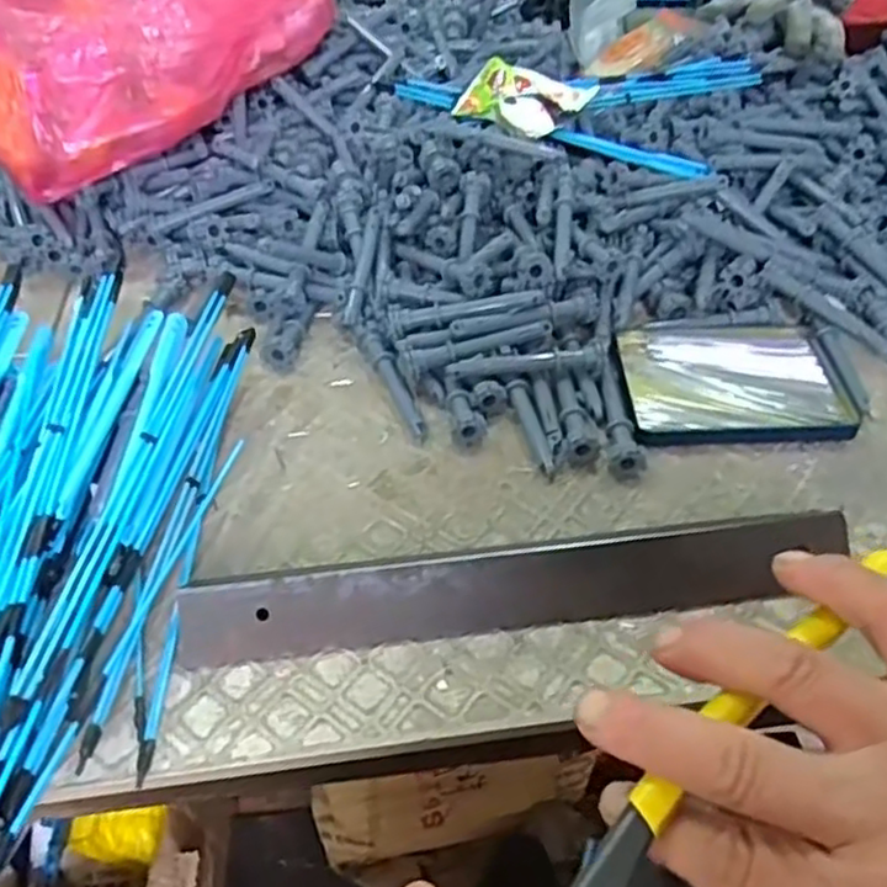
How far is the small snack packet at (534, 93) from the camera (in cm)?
62.9
